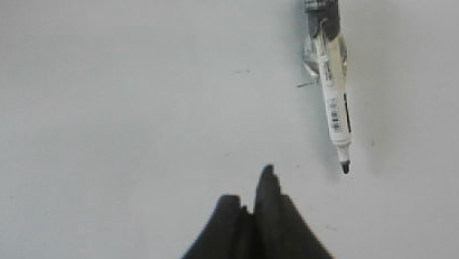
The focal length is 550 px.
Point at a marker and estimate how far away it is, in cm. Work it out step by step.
Pixel: (325, 48)
Edge pixels: (311, 74), (345, 72)
Apparent size = √((345 − 311)² + (74 − 72)²) = 34 px
Real size ≈ 2.3 cm
Depth = focal length × real size ÷ apparent size = 550 × 2.3 ÷ 34 = 37.2 cm
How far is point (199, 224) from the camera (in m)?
0.410
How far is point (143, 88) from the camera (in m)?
0.392
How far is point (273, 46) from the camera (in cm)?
38.6
